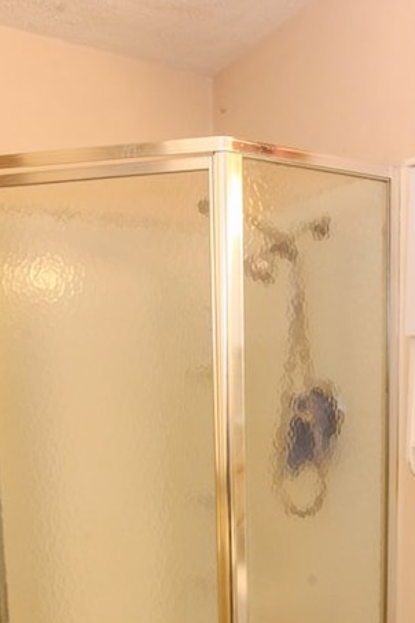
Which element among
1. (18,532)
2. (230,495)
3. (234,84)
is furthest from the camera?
(234,84)

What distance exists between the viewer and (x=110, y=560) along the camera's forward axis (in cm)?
163

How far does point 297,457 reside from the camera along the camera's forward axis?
4.89 feet

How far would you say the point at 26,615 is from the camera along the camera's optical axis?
158 cm

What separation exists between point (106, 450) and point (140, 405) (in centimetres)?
16

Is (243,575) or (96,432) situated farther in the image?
(96,432)

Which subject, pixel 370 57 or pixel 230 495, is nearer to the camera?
pixel 230 495

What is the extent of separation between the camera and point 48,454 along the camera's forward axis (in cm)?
164

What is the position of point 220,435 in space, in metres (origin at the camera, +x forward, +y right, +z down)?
(1.37, 0.03, 0.26)

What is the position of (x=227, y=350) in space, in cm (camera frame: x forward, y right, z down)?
(136, 4, 8)

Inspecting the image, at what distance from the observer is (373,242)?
158 cm

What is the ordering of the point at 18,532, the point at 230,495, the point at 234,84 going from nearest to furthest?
the point at 230,495 < the point at 18,532 < the point at 234,84

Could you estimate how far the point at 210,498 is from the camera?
1.42 meters

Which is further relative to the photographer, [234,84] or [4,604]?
[234,84]

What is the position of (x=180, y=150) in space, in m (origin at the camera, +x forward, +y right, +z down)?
(1.41, -0.05, -0.31)

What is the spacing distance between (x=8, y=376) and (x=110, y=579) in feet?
1.82

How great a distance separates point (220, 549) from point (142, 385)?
0.43m

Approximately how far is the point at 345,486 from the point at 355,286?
47 cm

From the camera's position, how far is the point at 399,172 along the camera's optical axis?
5.12 feet

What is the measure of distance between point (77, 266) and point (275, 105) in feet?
2.61

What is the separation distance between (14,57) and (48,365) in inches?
37.1

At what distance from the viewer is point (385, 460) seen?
1.56 metres

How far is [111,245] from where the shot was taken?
1584mm
